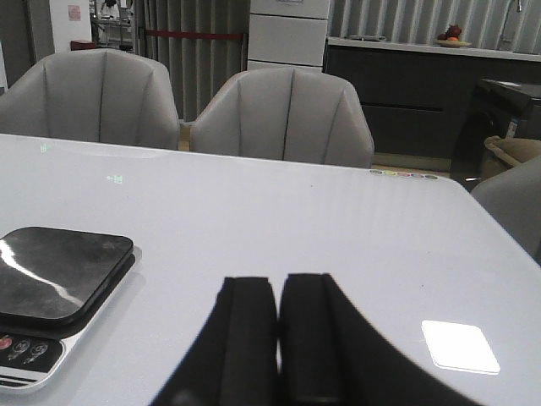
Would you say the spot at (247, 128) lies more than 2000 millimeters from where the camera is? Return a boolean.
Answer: false
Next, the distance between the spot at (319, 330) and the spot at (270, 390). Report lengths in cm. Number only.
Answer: 2.4
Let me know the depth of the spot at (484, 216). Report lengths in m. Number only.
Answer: 0.686
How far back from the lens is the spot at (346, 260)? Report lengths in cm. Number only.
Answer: 52.4
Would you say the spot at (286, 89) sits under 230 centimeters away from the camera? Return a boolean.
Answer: true
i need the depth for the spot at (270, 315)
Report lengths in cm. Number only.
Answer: 10.3
